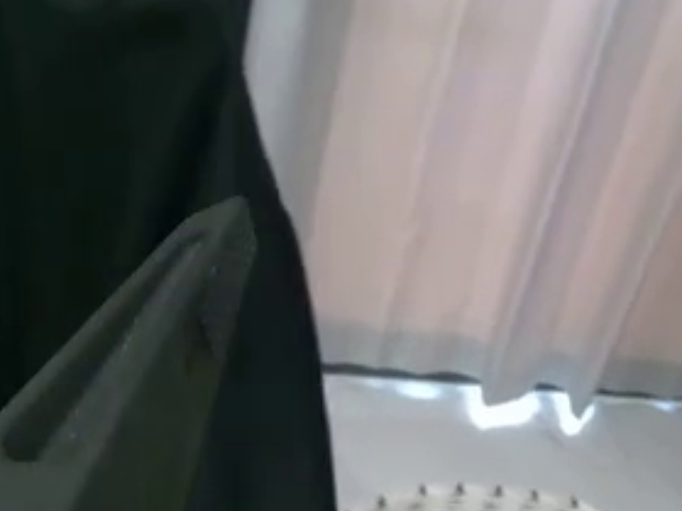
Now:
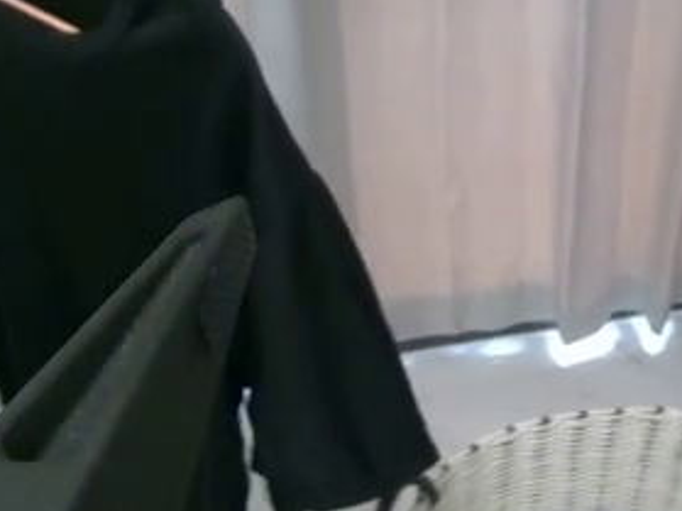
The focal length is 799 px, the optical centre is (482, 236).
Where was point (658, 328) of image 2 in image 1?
[579, 410]
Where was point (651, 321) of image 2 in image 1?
[573, 401]
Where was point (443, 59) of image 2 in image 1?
[438, 97]
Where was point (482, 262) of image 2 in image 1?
[424, 304]
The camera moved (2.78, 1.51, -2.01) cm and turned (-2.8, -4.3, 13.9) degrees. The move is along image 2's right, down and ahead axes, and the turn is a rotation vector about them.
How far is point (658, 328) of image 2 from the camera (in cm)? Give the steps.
Match in image 1: (579, 410)
Lens distortion: small
Corrected for the turn = (579, 410) rotated by (2.8, 4.3, -13.9) degrees = (674, 336)
Shift in x = 674 - 658 = 16 px
Pixels from centre = 674 - 482 = 192 px
Depth = (focal length * move right - pixels from centre * move ahead) / shift = (799 * 2.78 - 192 * (-2.01)) / 16 = (2221.22 - (-385.92)) / 16 = 2607.14 / 16 = 162.9 cm
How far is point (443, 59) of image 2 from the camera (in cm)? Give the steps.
Match in image 1: (438, 97)
Lens distortion: small
Corrected for the turn = (438, 97) rotated by (2.8, 4.3, -13.9) degrees = (460, 65)
Shift in x = 460 - 443 = 17 px
Pixels from centre = 460 - 482 = -22 px
Depth = (focal length * move right - pixels from centre * move ahead) / shift = (799 * 2.78 - (-22) * (-2.01)) / 17 = (2221.22 - 44.22) / 17 = 2177 / 17 = 128.1 cm
